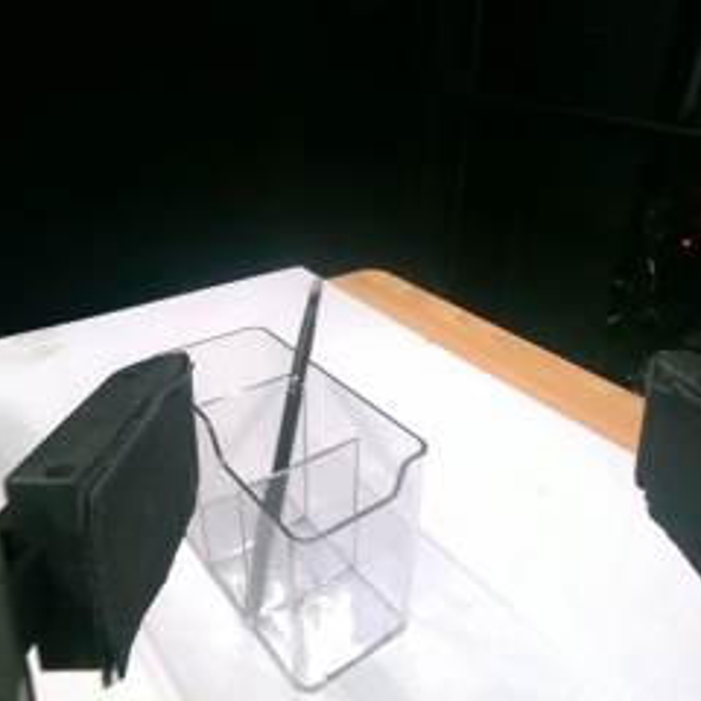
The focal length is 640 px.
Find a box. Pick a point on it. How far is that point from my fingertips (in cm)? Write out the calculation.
Where the fingertips would meet: pixel (411, 387), depth: about 11.2 cm
Box: pixel (357, 585), depth: about 24.7 cm
Forward = object depth - fingertip depth = 24.7 - 11.2 = 13.5 cm
Right of the fingertips: about -1.0 cm
Down from the fingertips: about 8.5 cm
Distance = sqrt(forward^2 + right^2 + down^2) = sqrt(13.5^2 + (-1.0)^2 + 8.5^2) = 16.0 cm
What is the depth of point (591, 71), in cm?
134.9
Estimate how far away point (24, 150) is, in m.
0.82
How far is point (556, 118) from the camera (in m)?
1.20
